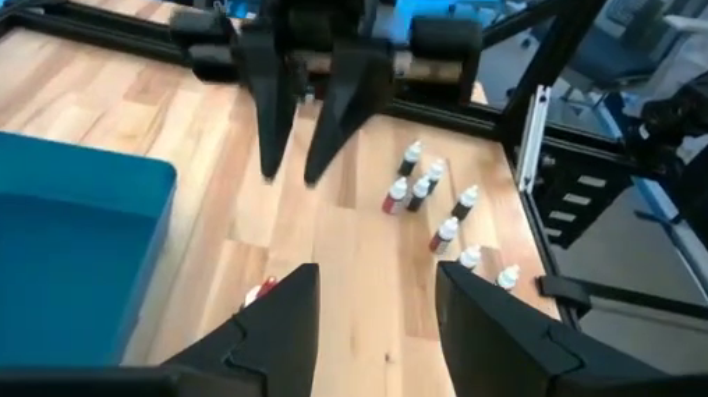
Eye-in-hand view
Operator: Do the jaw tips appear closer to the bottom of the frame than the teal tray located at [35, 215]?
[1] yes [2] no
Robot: [1] yes
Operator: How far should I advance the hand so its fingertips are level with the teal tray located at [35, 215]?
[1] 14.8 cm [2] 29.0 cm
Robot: [2] 29.0 cm
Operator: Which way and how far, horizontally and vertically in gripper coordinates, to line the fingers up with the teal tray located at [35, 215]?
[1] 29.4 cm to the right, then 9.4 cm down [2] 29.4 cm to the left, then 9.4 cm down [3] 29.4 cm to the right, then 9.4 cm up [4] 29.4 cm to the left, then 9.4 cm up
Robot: [2] 29.4 cm to the left, then 9.4 cm down
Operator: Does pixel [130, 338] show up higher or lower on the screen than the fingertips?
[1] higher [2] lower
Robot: [2] lower
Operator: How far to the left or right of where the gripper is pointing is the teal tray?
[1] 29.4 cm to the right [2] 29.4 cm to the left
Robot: [2] 29.4 cm to the left
